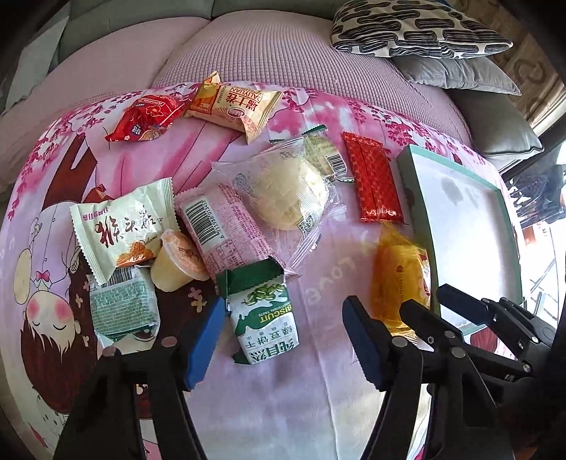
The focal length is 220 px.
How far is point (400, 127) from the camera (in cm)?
25.9
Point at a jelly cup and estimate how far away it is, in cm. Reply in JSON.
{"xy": [176, 262], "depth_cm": 13.2}
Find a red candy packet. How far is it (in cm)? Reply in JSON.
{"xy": [148, 118], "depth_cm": 15.1}
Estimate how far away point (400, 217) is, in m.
0.209
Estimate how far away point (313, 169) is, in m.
0.159
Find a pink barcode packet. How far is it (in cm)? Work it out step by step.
Location: (226, 230)
Endpoints: (196, 247), (252, 219)
Apparent size = √((252 − 196)² + (247 − 219)²) = 63 px
Physical size ≈ 4.6 cm
Depth = focal length × physical size ÷ apparent size = 220 × 4.6 ÷ 63 = 16.1 cm
